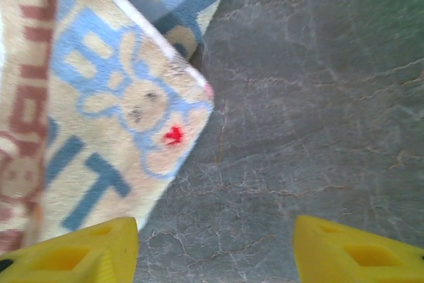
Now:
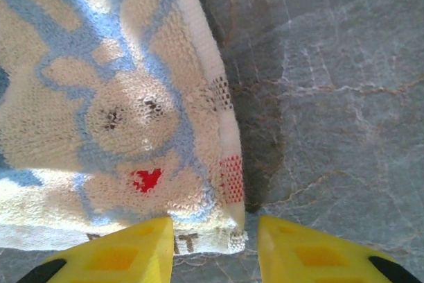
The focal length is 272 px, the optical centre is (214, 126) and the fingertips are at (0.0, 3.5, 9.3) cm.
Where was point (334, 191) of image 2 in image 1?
[268, 246]
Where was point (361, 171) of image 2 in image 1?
[282, 236]
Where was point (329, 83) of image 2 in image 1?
[265, 188]
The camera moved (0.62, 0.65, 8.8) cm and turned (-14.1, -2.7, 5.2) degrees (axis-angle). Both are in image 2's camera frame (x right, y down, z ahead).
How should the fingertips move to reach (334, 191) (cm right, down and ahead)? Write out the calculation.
Same point in image 1: (268, 246)
Lens distortion: small
Corrected for the turn = (268, 246) rotated by (14.1, 2.7, -5.2) degrees = (284, 168)
Shift in x = 284 − 334 = -50 px
Pixels from centre = 284 − 214 = 70 px
Depth = (focal length × move right − pixels from centre × move ahead) ÷ shift = (272 × 0.62 − 70 × 8.8) ÷ (-50) = (168.64 − 616) ÷ (-50) = -447.36 ÷ (-50) = 8.9 cm
Right of the camera = (x − centre x) × depth ÷ focal length = (334 − 214) × 8.9 ÷ 272 = 3.9 cm
Down from the camera = (y − centre y) × depth ÷ focal length = (191 − 126) × 8.9 ÷ 272 = 2.1 cm
Offset = (right, down, depth) − fingertips = (3.9, 2.1, 8.9) − (0.0, 3.5, 9.3) = (3.9, -1.4, -0.4) cm
Is that point where the fingertips would close? maybe
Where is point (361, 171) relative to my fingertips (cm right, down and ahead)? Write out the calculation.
Same point in image 1: (282, 236)
Lens distortion: small
Corrected for the turn = (282, 236) rotated by (14.1, 2.7, -5.2) degrees = (297, 158)
Shift in x = 297 − 361 = -64 px
Pixels from centre = 297 − 214 = 83 px
Depth = (focal length × move right − pixels from centre × move ahead) ÷ shift = (272 × 0.62 − 83 × 8.8) ÷ (-64) = (168.64 − 730.4) ÷ (-64) = -561.76 ÷ (-64) = 8.8 cm
Right of the camera = (x − centre x) × depth ÷ focal length = (361 − 214) × 8.8 ÷ 272 = 4.8 cm
Down from the camera = (y − centre y) × depth ÷ focal length = (171 − 126) × 8.8 ÷ 272 = 1.5 cm
Offset = (right, down, depth) − fingertips = (4.8, 1.5, 8.8) − (0.0, 3.5, 9.3) = (4.8, -2.0, -0.5) cm
Is that point where the fingertips would close? no
